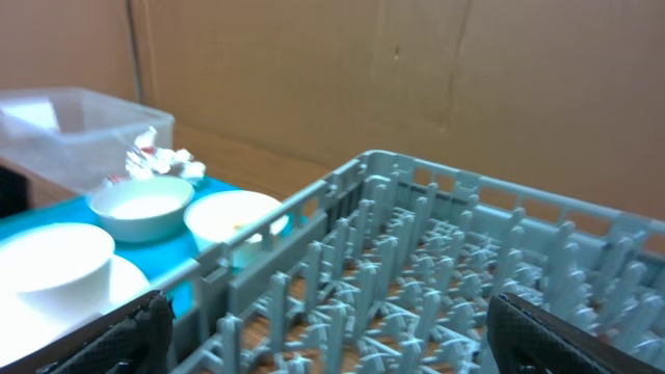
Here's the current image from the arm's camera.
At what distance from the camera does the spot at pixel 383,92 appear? 61.5 centimeters.
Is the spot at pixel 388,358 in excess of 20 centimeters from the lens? Yep.
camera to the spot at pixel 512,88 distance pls 51.3 centimeters.
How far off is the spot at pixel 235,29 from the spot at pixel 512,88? 57.6 centimeters.
